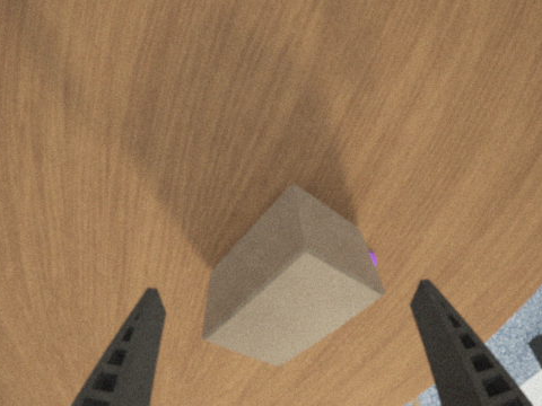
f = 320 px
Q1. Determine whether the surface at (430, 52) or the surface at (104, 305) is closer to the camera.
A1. surface at (430, 52)

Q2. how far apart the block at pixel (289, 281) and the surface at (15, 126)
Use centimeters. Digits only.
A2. 14.6

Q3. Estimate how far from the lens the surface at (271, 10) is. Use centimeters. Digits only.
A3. 10.2

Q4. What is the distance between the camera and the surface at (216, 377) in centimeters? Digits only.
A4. 23.8

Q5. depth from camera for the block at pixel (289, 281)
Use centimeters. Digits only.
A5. 11.2

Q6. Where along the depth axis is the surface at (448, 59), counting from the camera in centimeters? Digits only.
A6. 11.1

